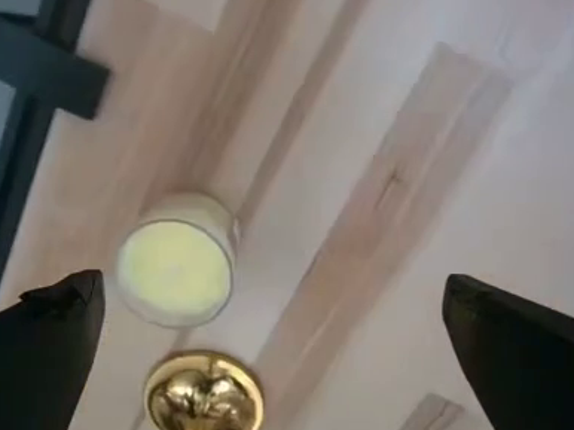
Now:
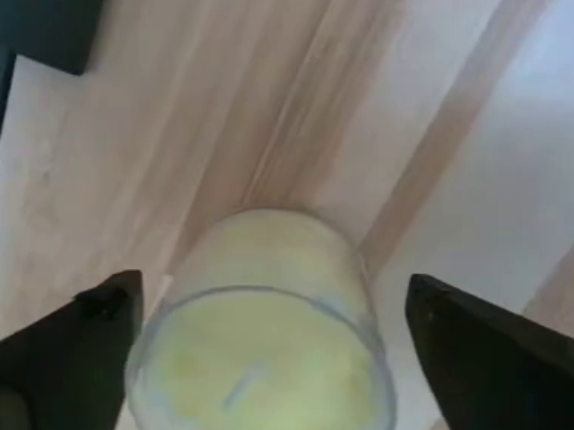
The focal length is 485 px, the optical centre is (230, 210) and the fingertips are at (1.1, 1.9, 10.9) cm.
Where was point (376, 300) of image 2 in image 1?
[239, 251]
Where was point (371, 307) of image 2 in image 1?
[235, 255]
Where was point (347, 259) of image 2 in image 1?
[226, 224]
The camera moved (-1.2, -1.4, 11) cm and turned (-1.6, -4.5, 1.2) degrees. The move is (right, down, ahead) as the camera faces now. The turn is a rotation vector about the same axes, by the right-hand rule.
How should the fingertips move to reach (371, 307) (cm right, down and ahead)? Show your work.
Match in image 1: (235, 255)
Lens distortion: small
With the camera's turn undone = (235, 255) rotated by (1.6, 4.5, -1.2) degrees = (274, 241)
Shift in x = 274 − 371 = -97 px
Pixels from centre = 274 − 230 = 44 px
Depth = (focal length × move right − pixels from centre × move ahead) / shift = (485 × (-1.2) − 44 × 11) / (-97) = (-582 − 484) / (-97) = -1066 / (-97) = 11.0 cm
Right of the camera = (x − centre x) × depth / focal length = (371 − 230) × 11.0 / 485 = 3.2 cm
Down from the camera = (y − centre y) × depth / focal length = (307 − 210) × 11.0 / 485 = 2.2 cm
From the fingertips = (right, down, depth) − fingertips = (3.2, 2.2, 11.0) − (1.1, 1.9, 10.9) = (2.1, 0.3, 0.1) cm
Would closing now pinch that exact spot? maybe
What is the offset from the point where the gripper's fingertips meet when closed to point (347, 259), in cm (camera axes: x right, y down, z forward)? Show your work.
Match in image 1: (226, 224)
Lens distortion: small
With the camera's turn undone = (226, 224) rotated by (1.6, 4.5, -1.2) degrees = (264, 210)
Shift in x = 264 − 347 = -83 px
Pixels from centre = 264 − 230 = 34 px
Depth = (focal length × move right − pixels from centre × move ahead) / shift = (485 × (-1.2) − 34 × 11) / (-83) = (-582 − 374) / (-83) = -956 / (-83) = 11.5 cm
Right of the camera = (x − centre x) × depth / focal length = (347 − 230) × 11.5 / 485 = 2.8 cm
Down from the camera = (y − centre y) × depth / focal length = (259 − 210) × 11.5 / 485 = 1.2 cm
From the fingertips = (right, down, depth) − fingertips = (2.8, 1.2, 11.5) − (1.1, 1.9, 10.9) = (1.7, -0.7, 0.6) cm
Would closing now pinch that exact spot? maybe
